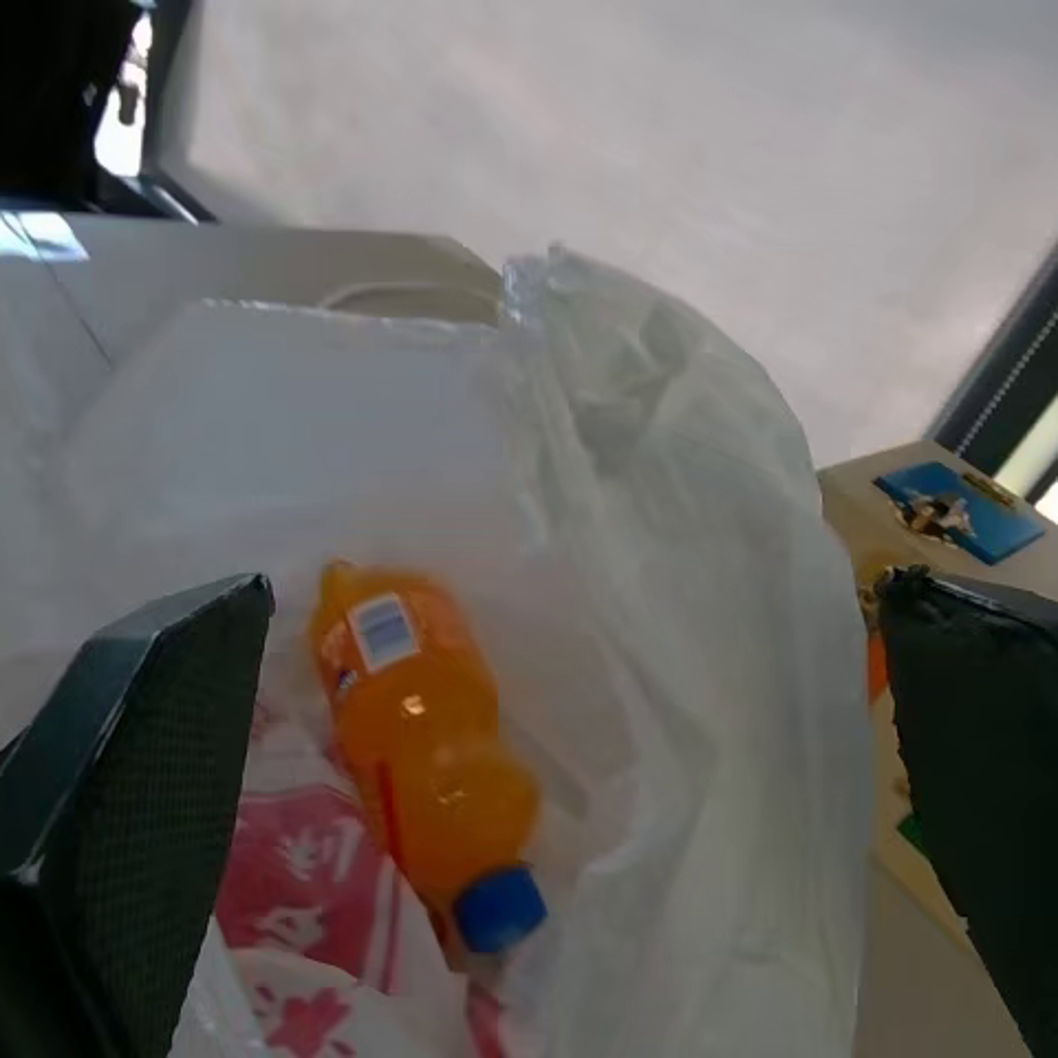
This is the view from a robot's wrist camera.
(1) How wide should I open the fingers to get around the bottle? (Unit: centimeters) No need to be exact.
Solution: 5 cm
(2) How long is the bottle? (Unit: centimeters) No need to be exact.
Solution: 13 cm
